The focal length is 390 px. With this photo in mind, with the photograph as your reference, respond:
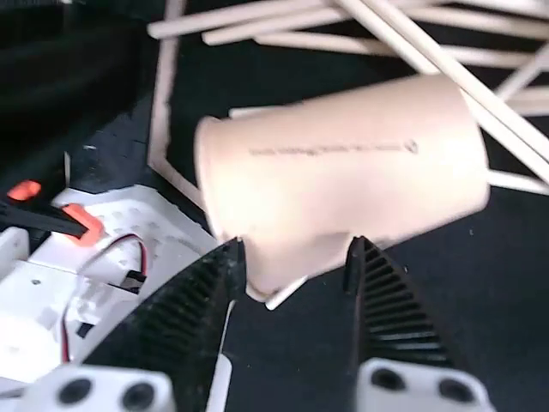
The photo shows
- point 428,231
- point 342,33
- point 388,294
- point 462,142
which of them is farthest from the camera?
point 428,231

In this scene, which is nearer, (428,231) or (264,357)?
(428,231)

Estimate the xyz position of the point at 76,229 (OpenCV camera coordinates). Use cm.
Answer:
(-9.5, 1.4, 19.3)

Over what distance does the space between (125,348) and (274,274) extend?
0.223 ft

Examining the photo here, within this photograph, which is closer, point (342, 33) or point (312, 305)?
point (342, 33)

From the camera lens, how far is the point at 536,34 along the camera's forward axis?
6.11 inches

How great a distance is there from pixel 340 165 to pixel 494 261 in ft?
0.438

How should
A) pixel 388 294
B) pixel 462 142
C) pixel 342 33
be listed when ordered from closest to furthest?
pixel 388 294 → pixel 462 142 → pixel 342 33

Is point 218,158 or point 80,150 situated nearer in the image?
point 218,158

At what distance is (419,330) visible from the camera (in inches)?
3.57

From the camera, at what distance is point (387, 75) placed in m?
0.168

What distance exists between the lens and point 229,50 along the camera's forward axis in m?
0.167

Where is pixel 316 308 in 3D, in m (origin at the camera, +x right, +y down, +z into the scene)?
(0.028, 0.064, 0.231)

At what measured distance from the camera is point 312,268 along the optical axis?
0.479 feet

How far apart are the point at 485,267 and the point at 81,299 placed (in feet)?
0.681

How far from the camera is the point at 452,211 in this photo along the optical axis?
0.138m

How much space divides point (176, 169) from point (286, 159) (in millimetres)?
84

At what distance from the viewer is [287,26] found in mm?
155

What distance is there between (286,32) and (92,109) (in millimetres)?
82

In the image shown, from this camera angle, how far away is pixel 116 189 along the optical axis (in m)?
0.201

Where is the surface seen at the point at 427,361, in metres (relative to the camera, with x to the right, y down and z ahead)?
(0.033, 0.034, 0.083)

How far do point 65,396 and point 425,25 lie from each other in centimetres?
16.7

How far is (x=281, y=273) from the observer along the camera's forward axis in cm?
14.6
